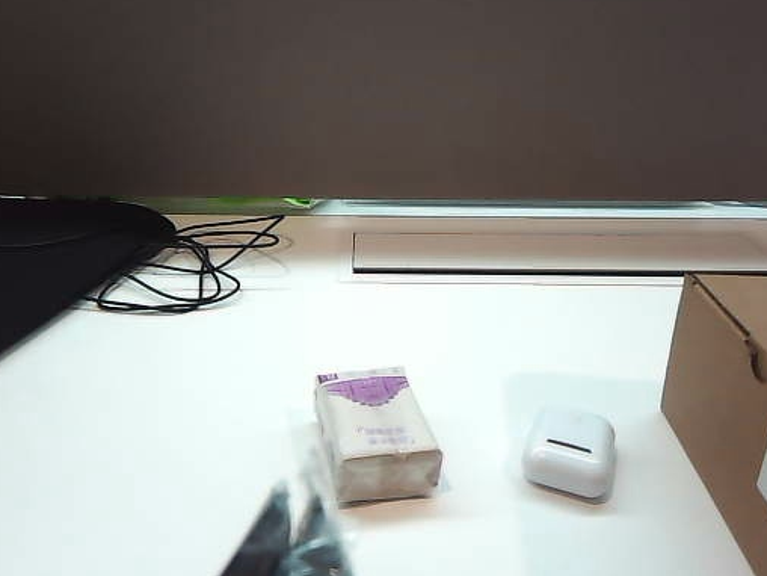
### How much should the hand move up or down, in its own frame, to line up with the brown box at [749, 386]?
down: 12.8 cm

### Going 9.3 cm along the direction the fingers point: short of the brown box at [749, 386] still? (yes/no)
yes

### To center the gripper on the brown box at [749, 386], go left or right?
right

